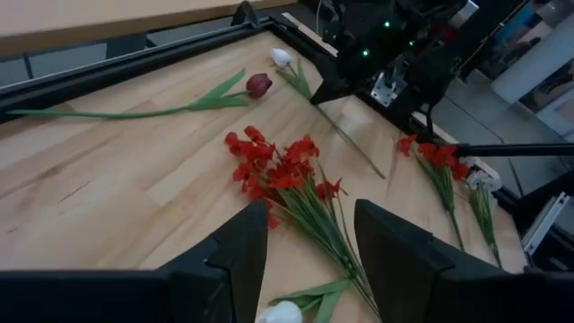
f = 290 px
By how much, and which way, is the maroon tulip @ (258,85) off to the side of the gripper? Left: 6.0cm.
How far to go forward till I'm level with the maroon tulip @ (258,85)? 38.1cm.
